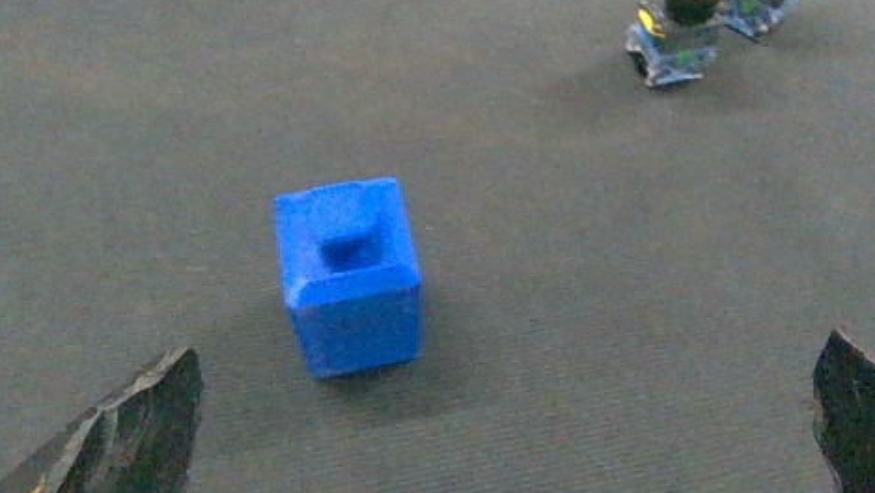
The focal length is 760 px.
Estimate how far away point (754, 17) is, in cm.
41.0
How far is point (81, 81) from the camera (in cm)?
39.5
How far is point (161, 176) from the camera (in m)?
0.359
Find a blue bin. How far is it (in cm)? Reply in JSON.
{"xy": [344, 239], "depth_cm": 24.0}
